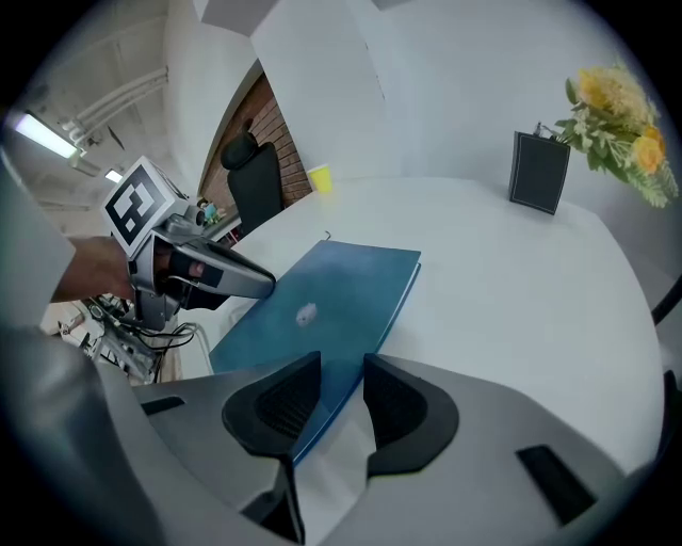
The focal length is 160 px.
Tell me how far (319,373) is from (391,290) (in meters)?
0.089

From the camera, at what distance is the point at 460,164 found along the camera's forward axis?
27.6 centimetres

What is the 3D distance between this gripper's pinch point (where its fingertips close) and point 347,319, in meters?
0.030

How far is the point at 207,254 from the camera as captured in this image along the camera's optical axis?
12.7 centimetres

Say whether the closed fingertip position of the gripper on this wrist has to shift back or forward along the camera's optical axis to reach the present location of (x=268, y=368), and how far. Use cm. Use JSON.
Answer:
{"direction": "back", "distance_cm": 2.9}

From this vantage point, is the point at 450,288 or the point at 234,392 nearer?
the point at 234,392

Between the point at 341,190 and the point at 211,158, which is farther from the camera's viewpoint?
the point at 211,158

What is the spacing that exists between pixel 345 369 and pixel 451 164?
1.493 ft

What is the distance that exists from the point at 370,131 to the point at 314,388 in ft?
1.754

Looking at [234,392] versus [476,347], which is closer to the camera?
[234,392]

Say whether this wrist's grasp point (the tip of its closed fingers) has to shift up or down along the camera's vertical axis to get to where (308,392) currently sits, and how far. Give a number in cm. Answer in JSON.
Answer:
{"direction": "down", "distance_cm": 2.6}

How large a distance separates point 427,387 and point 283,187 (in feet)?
4.235

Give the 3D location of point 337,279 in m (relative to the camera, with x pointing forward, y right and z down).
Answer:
(0.153, -0.004, 0.005)

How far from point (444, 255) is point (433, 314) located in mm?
76

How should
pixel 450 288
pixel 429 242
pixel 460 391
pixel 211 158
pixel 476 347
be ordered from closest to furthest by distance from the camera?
pixel 460 391 < pixel 476 347 < pixel 450 288 < pixel 429 242 < pixel 211 158

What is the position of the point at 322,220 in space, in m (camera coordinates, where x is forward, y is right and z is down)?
(0.317, -0.039, -0.112)

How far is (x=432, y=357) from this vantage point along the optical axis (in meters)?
0.099

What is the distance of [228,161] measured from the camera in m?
0.622

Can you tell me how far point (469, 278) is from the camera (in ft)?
0.427

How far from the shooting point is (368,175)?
449 millimetres

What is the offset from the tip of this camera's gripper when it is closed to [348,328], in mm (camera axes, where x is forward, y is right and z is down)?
(17, 13, -10)

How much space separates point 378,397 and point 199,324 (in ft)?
0.915

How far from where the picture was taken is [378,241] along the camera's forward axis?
21.0 cm

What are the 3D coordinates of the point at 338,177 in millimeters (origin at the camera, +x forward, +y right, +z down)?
(521, -11, -347)

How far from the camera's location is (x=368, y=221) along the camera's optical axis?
0.259 meters

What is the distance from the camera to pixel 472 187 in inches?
10.03

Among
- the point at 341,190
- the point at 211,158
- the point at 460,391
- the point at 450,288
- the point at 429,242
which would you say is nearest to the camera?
the point at 460,391
